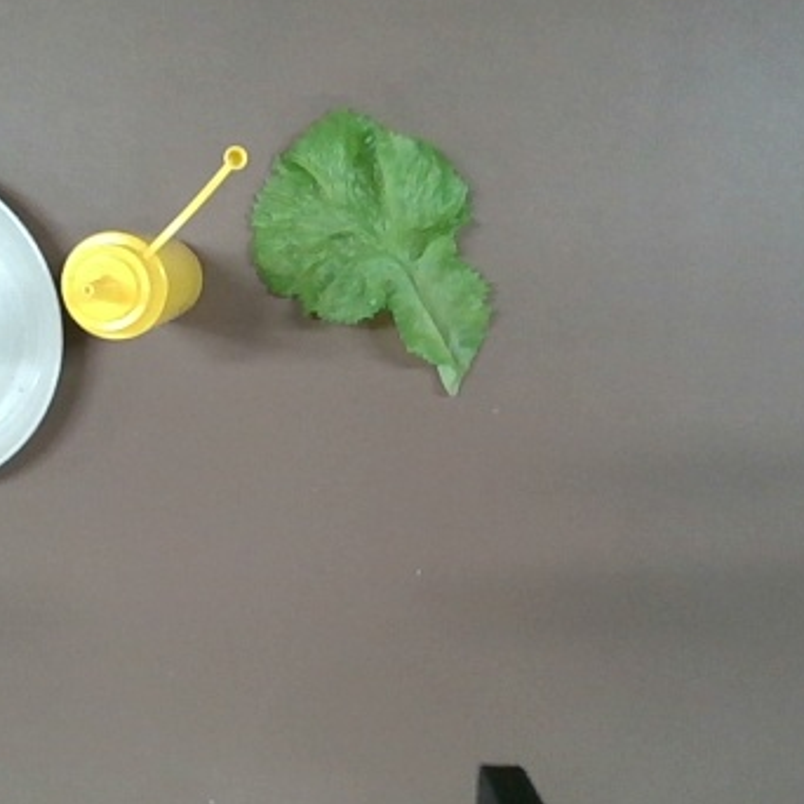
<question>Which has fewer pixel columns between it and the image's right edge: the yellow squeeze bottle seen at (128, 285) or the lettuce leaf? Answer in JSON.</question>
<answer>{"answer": "the lettuce leaf"}</answer>
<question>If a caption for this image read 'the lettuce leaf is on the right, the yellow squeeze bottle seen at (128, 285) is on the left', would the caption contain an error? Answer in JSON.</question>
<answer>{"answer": "no"}</answer>
